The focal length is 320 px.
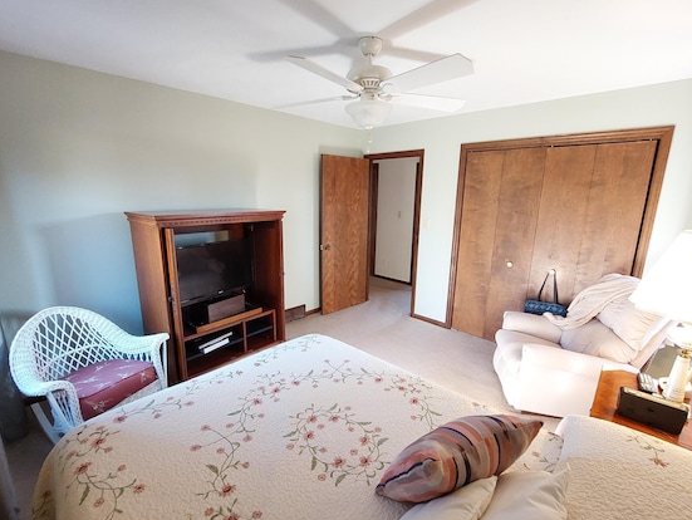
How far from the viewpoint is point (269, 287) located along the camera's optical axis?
2.98 m

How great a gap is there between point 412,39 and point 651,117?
1974mm

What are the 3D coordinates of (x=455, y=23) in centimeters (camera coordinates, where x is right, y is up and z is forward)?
(50, 109, 148)

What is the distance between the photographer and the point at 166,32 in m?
1.58

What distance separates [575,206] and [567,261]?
0.47 meters

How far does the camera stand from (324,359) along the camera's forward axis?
1.69m

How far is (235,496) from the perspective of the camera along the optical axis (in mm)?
939

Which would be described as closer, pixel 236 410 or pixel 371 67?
pixel 236 410

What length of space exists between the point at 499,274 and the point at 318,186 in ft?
7.07

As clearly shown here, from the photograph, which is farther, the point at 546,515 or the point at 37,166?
the point at 37,166

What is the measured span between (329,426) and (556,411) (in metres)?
1.72

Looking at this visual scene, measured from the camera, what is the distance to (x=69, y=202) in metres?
2.10

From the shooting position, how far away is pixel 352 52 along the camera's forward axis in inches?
70.1

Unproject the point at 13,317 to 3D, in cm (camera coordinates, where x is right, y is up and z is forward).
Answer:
(-215, -37, 200)

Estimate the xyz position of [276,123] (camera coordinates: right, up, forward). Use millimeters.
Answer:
(-698, 1363, 3169)

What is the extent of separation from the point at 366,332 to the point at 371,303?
3.18ft

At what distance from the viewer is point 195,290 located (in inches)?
97.0

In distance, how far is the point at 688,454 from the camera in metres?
1.02

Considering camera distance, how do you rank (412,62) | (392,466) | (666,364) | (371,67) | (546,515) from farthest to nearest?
(666,364), (412,62), (371,67), (392,466), (546,515)

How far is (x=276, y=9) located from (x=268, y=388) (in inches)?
66.2

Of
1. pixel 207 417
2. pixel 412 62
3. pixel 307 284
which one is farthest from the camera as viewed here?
pixel 307 284

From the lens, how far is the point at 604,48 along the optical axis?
173cm

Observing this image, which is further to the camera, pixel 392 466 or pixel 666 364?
pixel 666 364
